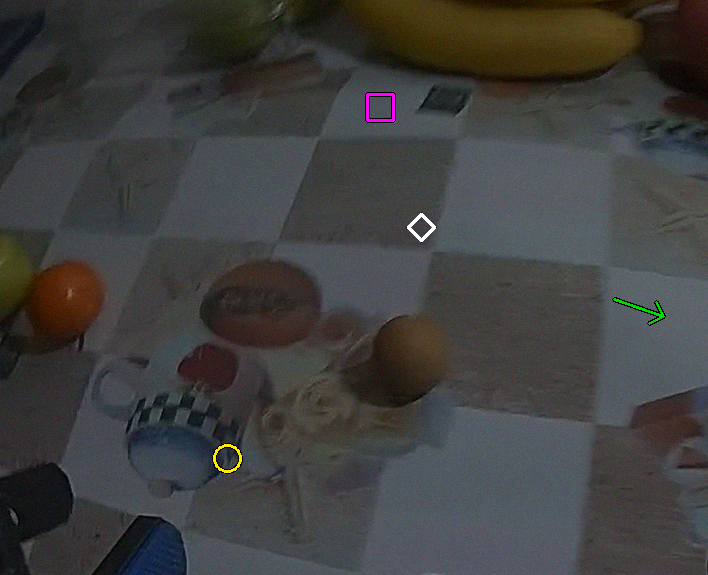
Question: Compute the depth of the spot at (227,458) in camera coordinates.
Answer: approximately 221 mm

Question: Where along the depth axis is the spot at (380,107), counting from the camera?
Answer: approximately 303 mm

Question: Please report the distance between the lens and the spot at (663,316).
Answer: approximately 210 mm

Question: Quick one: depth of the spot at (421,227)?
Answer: approximately 255 mm

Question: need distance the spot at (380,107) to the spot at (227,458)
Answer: approximately 179 mm

